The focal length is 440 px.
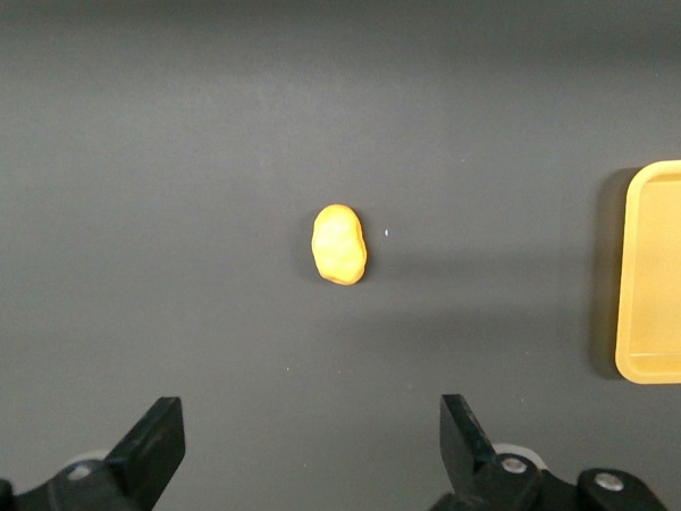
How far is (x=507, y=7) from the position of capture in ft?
1.585

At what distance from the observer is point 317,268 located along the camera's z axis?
549mm

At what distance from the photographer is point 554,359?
0.554 meters

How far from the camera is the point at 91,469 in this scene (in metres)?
0.106

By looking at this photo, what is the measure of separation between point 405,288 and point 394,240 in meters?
0.063

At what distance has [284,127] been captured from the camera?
1.707ft

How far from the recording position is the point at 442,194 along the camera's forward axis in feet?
1.720

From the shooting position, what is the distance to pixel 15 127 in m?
0.537

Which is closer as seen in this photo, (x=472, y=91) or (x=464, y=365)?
(x=472, y=91)

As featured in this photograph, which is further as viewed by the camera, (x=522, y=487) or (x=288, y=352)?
(x=288, y=352)

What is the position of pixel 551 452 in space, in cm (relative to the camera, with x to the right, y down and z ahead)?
(27.9, 26.2, 57.7)

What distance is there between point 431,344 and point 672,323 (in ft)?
0.959

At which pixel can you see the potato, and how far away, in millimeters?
(339,245), 491 millimeters

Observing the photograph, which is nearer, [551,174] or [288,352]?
[551,174]

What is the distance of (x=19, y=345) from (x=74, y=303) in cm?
10.4

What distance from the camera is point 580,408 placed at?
564mm

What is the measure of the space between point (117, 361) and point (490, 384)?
1.625 feet

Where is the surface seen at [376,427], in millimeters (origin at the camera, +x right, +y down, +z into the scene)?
(48, 230, 585)
